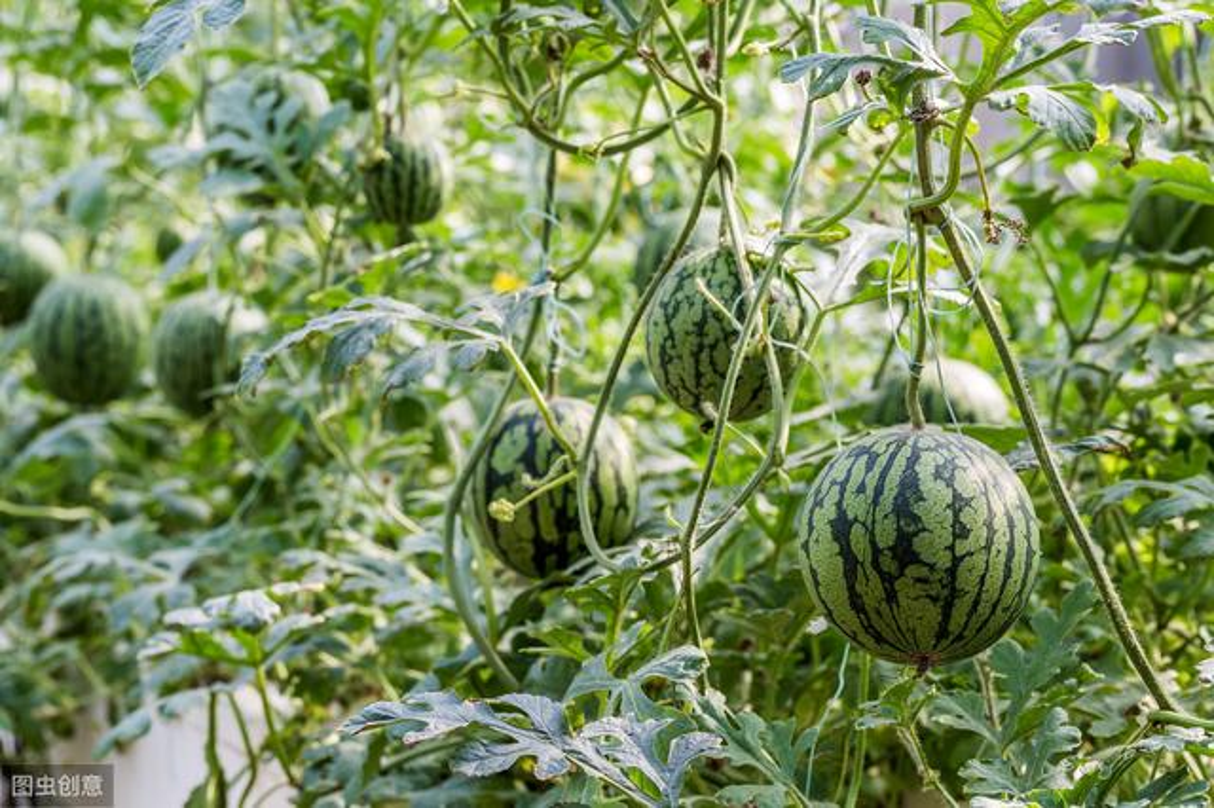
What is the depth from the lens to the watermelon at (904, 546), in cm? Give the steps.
Edges: (798, 550), (1041, 550)
Actual size parallel to the image plane: about 17.1 cm
Size in pixels = 1041 - 798 = 243 px
Focal length: about 3010 px
Distance from the camera = focal length * actual size / size in pixels = 3010 * 17.1 / 243 = 211.8 cm
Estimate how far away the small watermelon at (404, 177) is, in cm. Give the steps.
Edges: (404, 138), (404, 230)
Actual size parallel to the image plane: about 8.8 cm
Size in pixels = 230 - 138 = 92 px
Distance from the camera = focal length * actual size / size in pixels = 3010 * 8.8 / 92 = 287.9 cm
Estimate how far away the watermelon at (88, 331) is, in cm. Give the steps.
Edges: (88, 274), (88, 406)
Actual size parallel to the image plane: about 16.0 cm
Size in pixels = 406 - 274 = 132 px
Distance from the camera = focal length * actual size / size in pixels = 3010 * 16.0 / 132 = 364.8 cm
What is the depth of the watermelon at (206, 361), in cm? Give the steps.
Edges: (225, 295), (168, 402)
Actual size parallel to the image plane: about 13.8 cm
Size in pixels = sqrt((225 - 168)^2 + (402 - 295)^2) = 121 px
Distance from the camera = focal length * actual size / size in pixels = 3010 * 13.8 / 121 = 343.3 cm
